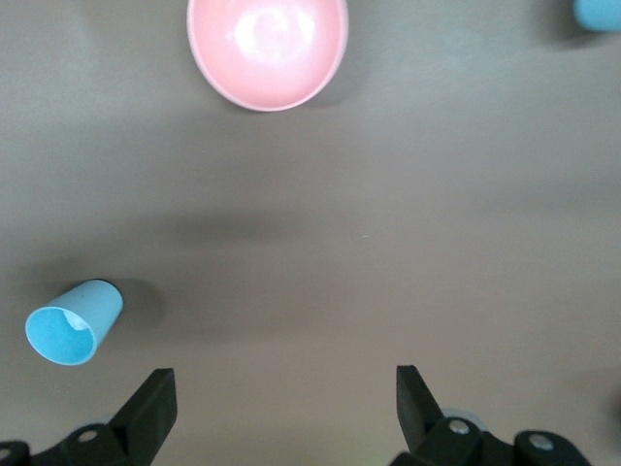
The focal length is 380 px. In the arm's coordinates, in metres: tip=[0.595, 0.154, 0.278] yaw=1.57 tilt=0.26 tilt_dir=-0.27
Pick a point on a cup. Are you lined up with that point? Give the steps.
Cup: pixel (68, 329)
Spot straight below the gripper: (317, 199)
Gap right in the image ≈ -0.297 m
Gap up in the image ≈ -0.148 m
Image right, in the arm's axes = (cos(yaw), sin(yaw)) = (cos(1.57), sin(1.57)) = (0.001, 1.000)
Image up, in the arm's axes = (-sin(yaw), cos(yaw)) = (-1.000, 0.001)
Move = gap right × image right + gap up × image up = -0.297 × (0.001, 1.000) + (-0.148) × (-1.000, 0.001) = (0.148, -0.297) m
Goal = tip + move = (0.595, 0.154) + (0.148, -0.297) = (0.743, -0.143) m
Distance to move = √(0.148² + (-0.297)²) = 0.332 m
Lined up (within 0.02 m)? 0.332 ≥ 0.02, so no
